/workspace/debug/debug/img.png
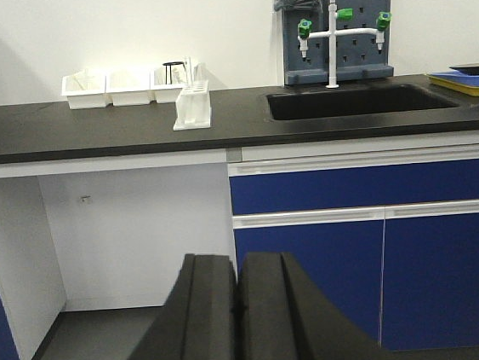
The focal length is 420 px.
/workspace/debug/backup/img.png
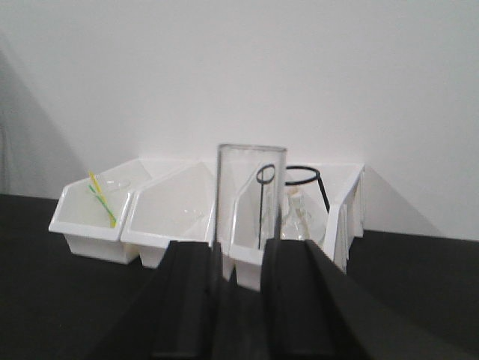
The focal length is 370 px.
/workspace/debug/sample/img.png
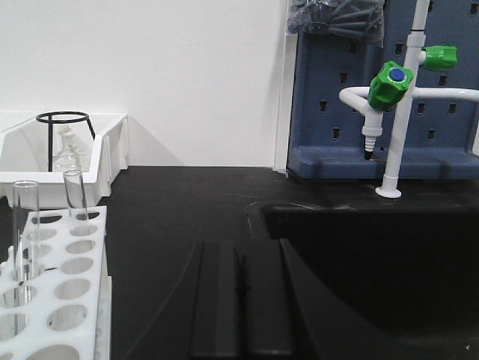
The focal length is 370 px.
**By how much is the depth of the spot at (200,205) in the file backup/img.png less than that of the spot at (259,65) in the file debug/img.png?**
3.1 feet

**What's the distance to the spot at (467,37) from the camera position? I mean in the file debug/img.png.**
5.3 feet

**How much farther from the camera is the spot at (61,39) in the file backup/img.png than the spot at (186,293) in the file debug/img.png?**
2.4 feet

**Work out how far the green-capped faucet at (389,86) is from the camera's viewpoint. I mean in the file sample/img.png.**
1.4 feet

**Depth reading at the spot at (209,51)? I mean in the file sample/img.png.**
2.4 feet

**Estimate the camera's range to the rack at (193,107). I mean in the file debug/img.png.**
3.6 feet

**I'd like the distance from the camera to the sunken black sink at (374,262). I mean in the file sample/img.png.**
2.1 feet

